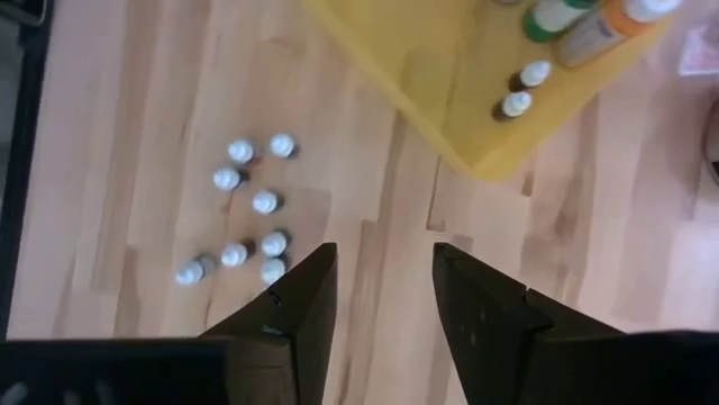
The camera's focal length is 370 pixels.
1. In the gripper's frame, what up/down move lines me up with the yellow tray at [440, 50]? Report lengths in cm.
Up by 6.7 centimeters
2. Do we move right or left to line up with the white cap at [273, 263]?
Left
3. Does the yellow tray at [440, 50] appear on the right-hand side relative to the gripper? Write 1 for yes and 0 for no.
1
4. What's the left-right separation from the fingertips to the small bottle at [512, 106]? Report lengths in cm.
Right by 11.1 centimeters
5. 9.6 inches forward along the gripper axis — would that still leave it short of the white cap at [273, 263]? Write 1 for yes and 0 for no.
0
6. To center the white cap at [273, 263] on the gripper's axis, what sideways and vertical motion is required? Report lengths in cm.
Left by 7.8 centimeters / down by 9.5 centimeters
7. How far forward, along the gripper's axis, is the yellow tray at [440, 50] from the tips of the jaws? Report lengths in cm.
25.2 centimeters
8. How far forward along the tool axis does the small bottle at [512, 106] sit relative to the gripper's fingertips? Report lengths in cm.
19.6 centimeters
